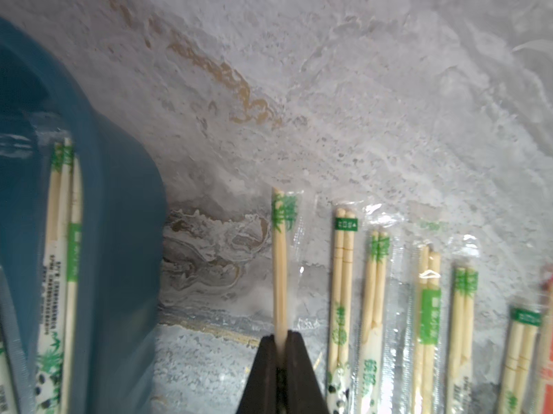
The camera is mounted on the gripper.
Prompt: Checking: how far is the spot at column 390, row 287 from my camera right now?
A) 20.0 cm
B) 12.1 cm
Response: B) 12.1 cm

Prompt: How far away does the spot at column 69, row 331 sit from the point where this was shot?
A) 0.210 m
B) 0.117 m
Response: B) 0.117 m

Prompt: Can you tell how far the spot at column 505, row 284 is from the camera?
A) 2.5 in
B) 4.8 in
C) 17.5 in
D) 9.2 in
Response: B) 4.8 in

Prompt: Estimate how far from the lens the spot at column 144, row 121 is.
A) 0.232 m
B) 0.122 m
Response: B) 0.122 m

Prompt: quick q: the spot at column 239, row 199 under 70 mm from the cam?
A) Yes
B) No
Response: B) No

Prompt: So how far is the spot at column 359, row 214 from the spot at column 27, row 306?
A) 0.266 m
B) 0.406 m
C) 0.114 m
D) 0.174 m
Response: D) 0.174 m

